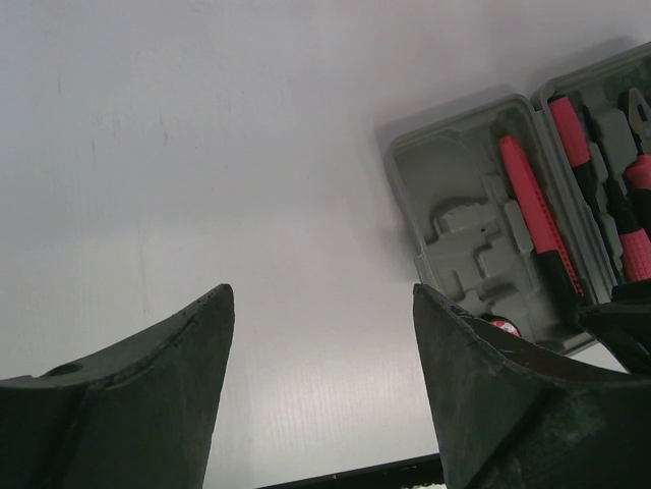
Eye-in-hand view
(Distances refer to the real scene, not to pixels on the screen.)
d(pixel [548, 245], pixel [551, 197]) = 3.7 centimeters
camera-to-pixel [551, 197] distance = 30.1 centimeters
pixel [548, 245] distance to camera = 29.6 centimeters
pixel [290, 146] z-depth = 29.4 centimeters
